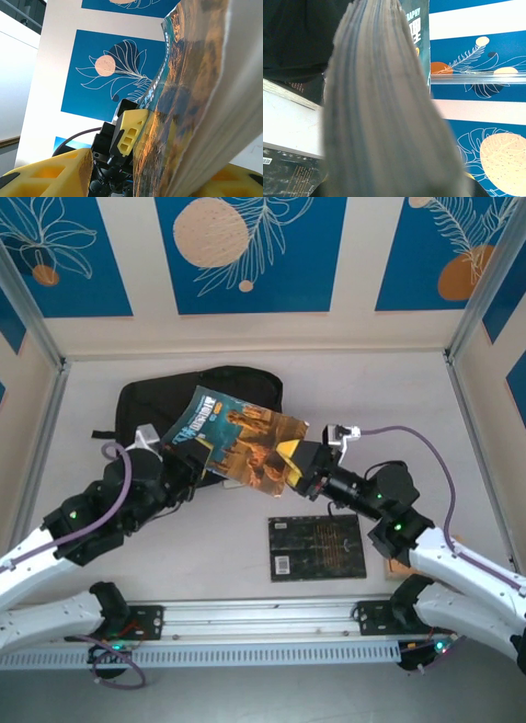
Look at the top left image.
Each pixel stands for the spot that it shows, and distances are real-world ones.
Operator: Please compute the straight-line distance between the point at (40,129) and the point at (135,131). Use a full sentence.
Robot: Taking depth into account, the point at (40,129) and the point at (135,131) are 76.2 centimetres apart.
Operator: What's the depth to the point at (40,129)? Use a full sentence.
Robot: The range from the camera to the point at (40,129) is 80.2 centimetres.
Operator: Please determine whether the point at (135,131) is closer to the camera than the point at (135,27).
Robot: yes
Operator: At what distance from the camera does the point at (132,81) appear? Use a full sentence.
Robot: Measured from the camera, the point at (132,81) is 74.8 centimetres away.
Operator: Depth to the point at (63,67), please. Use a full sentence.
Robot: The distance between the camera and the point at (63,67) comes out to 79.2 centimetres.
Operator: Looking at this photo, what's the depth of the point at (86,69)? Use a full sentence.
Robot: Judging by eye, the point at (86,69) is 77.8 centimetres from the camera.
